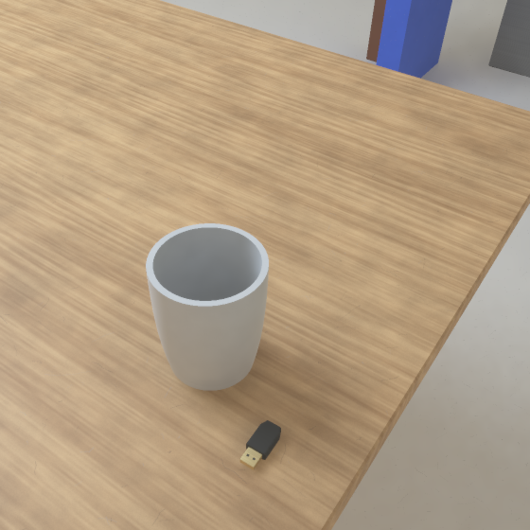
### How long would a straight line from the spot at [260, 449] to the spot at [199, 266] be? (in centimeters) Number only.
15.3

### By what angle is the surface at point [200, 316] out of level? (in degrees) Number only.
90

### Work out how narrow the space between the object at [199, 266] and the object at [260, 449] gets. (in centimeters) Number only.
4.4

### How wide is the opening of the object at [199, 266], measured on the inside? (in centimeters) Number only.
7.9

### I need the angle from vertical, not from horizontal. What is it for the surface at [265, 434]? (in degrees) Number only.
90

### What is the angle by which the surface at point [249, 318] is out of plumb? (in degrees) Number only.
1

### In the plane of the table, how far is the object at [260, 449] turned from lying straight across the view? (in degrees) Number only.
58

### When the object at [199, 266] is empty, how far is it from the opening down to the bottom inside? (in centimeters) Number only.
10.3

